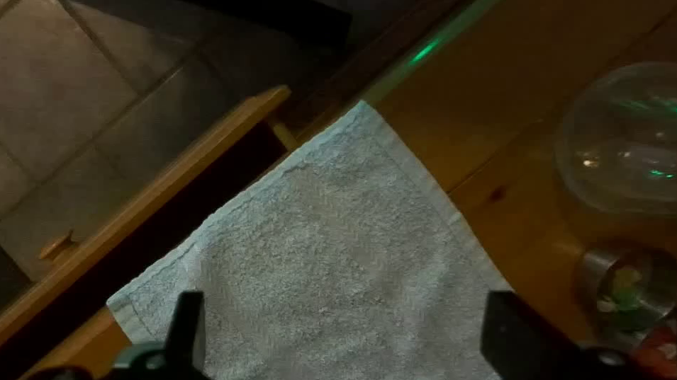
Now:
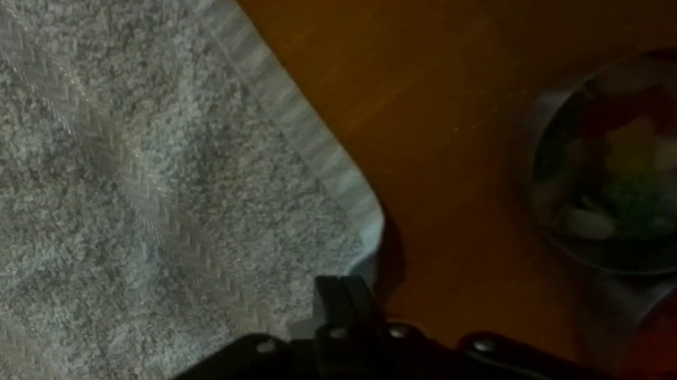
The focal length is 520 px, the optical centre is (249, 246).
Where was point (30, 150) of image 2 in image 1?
[355, 290]
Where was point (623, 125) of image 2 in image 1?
[623, 267]
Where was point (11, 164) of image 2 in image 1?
[343, 298]
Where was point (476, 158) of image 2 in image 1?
[561, 280]
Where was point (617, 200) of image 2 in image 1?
[620, 296]
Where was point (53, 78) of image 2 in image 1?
[370, 254]
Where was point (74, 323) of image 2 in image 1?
[364, 377]
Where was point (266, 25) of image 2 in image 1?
[476, 226]
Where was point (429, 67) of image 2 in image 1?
[544, 243]
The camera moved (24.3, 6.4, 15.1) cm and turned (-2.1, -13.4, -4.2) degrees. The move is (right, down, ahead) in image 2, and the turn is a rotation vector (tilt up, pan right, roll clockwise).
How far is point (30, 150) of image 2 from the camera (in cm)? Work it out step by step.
Same point in image 1: (355, 290)
Lens distortion: small
Corrected for the turn = (355, 290) rotated by (2.1, 13.4, 4.2) degrees = (487, 286)
Parallax in x = 487 - 30 = 457 px
Pixels from centre = 487 - 249 = 238 px
Depth = (focal length * move right - pixels from centre * move ahead) / parallax = (520 * 24.3 - 238 * 15.1) / 457 = (12636 - 3593.8) / 457 = 9042.2 / 457 = 19.8 cm
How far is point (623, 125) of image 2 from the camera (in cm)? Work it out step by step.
Same point in image 1: (623, 267)
Lens distortion: small
Corrected for the turn = (623, 267) rotated by (2.1, 13.4, 4.2) degrees = (846, 290)
Parallax in x = 846 - 623 = 223 px
Pixels from centre = 846 - 249 = 597 px
Depth = (focal length * move right - pixels from centre * move ahead) / parallax = (520 * 24.3 - 597 * 15.1) / 223 = (12636 - 9014.7) / 223 = 3621.3 / 223 = 16.2 cm
